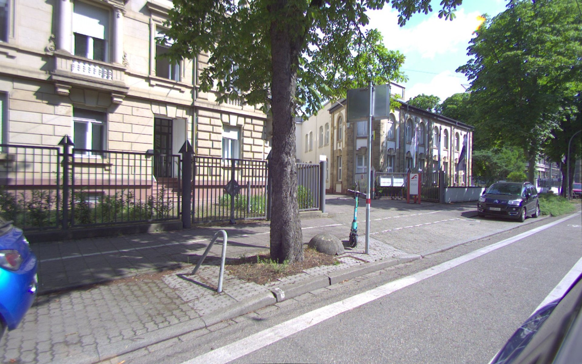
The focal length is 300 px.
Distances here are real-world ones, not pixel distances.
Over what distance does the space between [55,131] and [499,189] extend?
63.7 ft

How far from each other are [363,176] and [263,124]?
1161cm

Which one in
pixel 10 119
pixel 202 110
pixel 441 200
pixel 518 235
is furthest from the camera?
pixel 441 200

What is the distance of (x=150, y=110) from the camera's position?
13257 millimetres

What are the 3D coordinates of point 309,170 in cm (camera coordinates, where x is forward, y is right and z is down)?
(1139, 85, -30)

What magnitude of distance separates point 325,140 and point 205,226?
24.5 m

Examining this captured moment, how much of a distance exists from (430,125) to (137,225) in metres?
29.6

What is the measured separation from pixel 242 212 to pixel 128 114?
6420 millimetres

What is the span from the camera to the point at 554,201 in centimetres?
1704

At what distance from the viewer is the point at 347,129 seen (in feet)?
83.9

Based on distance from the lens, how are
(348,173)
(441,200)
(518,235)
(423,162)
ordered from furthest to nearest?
(423,162), (348,173), (441,200), (518,235)

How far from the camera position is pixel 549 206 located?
16.1 meters

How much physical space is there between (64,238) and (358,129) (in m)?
22.4

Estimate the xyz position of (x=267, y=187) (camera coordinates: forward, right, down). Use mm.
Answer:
(17534, -1139, 505)

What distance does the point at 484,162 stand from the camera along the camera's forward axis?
44026 mm

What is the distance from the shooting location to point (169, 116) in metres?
13.8

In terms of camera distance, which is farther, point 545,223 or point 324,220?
point 545,223

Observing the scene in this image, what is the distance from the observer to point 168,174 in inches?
316

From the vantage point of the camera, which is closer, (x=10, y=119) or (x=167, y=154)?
(x=167, y=154)

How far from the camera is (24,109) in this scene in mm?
10578

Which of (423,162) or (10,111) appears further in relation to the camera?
(423,162)

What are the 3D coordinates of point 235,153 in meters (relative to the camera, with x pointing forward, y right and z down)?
(16.59, -2.83, -1.32)

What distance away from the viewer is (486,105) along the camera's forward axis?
16.2m
